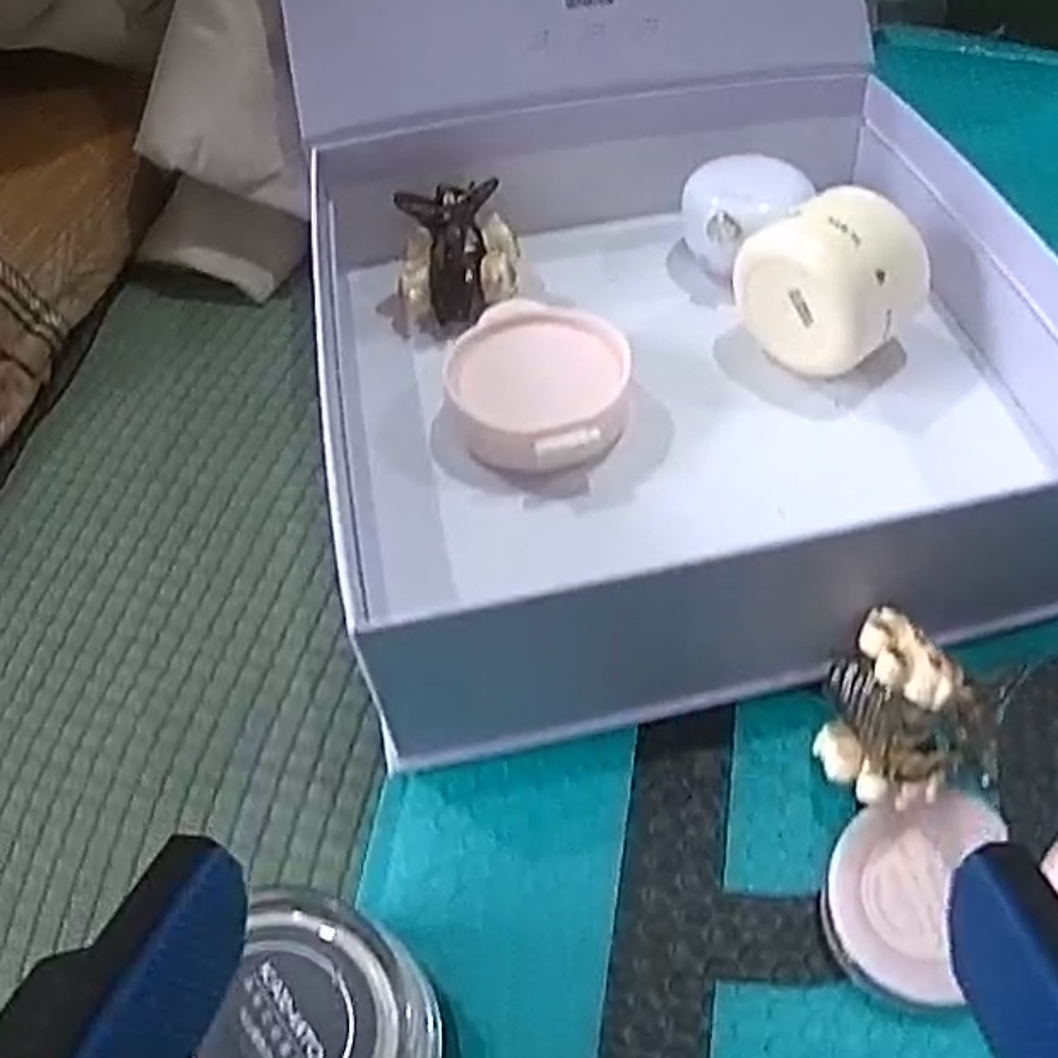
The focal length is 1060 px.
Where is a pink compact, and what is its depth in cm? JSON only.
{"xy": [536, 391], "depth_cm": 31.2}
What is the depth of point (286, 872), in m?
0.24
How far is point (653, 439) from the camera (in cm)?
32.5
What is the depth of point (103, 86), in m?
0.38
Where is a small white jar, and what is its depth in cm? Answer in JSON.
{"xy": [730, 201], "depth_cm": 34.8}
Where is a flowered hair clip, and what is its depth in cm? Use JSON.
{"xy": [897, 730], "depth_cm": 22.1}
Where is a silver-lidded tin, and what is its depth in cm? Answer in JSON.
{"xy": [309, 1040], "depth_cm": 18.9}
